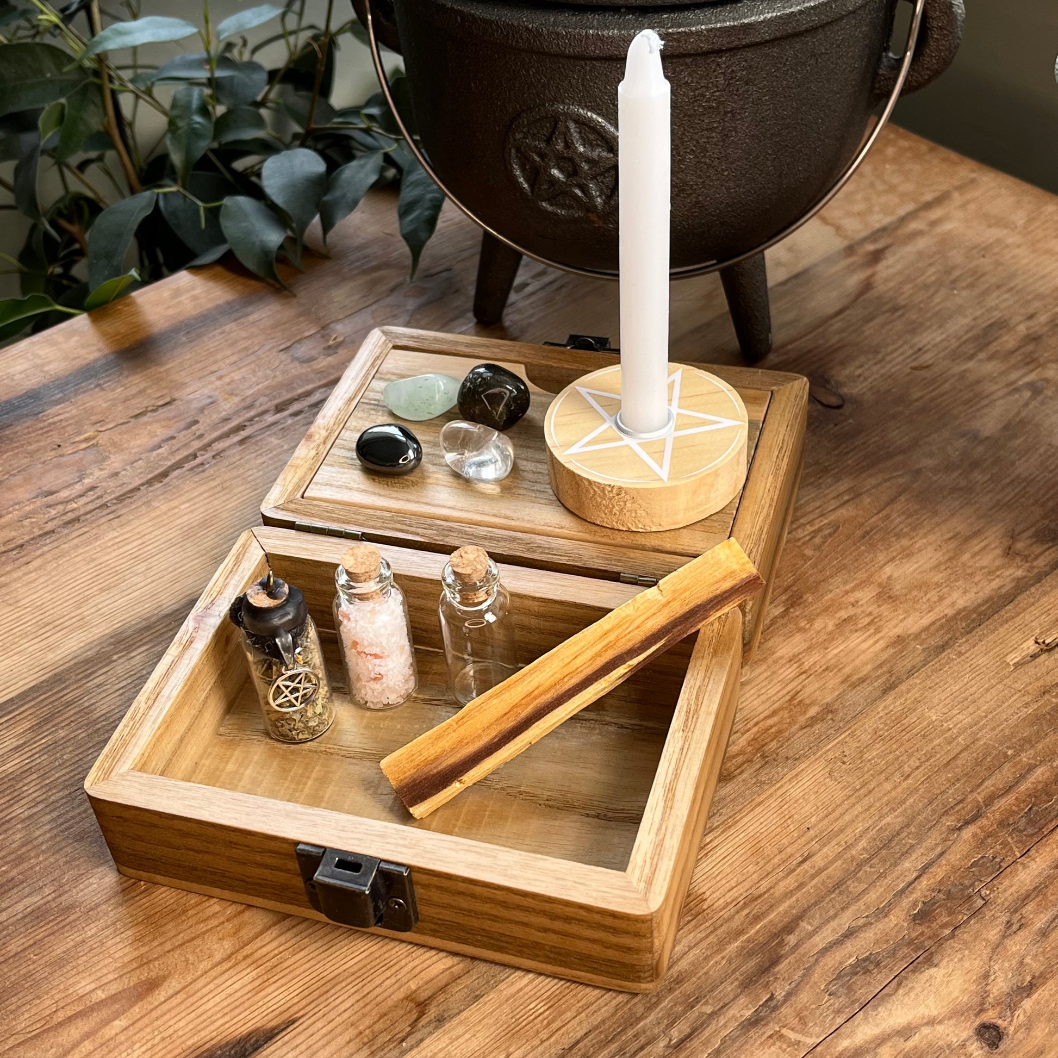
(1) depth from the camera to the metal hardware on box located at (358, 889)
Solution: About 0.403 m
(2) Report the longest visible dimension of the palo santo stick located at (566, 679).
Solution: About 0.096 m
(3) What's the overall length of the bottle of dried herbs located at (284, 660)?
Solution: About 0.040 m
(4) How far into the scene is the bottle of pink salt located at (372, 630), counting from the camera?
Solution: About 0.452 m
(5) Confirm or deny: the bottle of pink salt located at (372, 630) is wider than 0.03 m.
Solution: No
